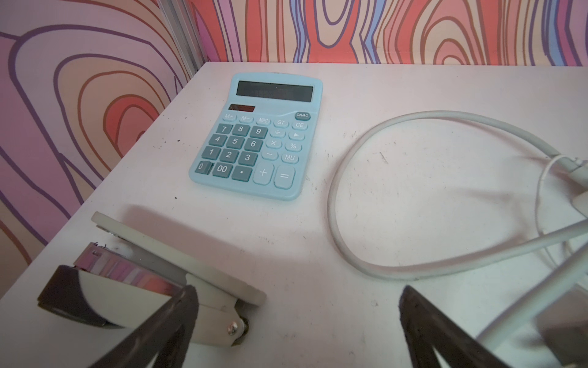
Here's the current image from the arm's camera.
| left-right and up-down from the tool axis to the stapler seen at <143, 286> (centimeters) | left: 10, down: 3 |
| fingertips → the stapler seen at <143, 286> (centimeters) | 11 |
